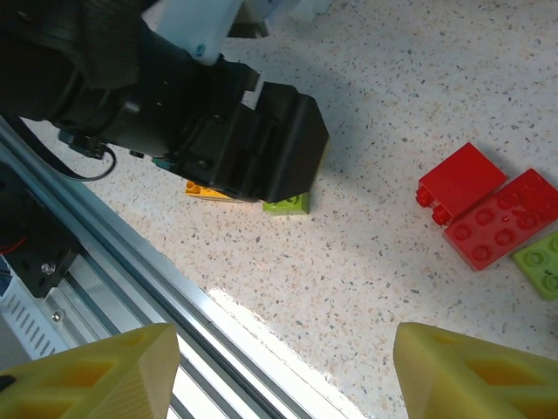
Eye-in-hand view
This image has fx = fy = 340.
Input: To correct an aim that landed on the small red lego seen at 521,209 when the lime green brick seen at 297,205 was the target, which way in the image should it move, left or right?
Output: left
Input: Sweeping your gaze from the left side of the picture, which of the lime green brick seen at 297,205 or the small red lego seen at 521,209 would you notice earlier?
Output: the lime green brick
